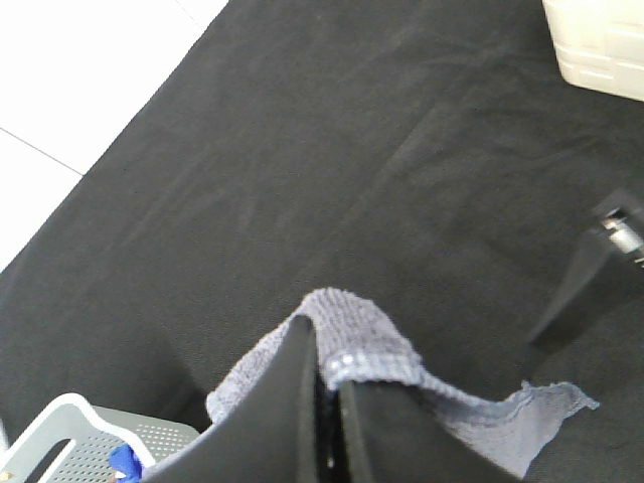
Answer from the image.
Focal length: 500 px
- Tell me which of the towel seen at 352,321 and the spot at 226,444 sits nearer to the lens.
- The spot at 226,444
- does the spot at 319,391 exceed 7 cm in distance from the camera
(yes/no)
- Yes
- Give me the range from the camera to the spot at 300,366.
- Approx. 9.1 cm
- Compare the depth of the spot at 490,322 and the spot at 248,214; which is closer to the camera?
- The spot at 490,322
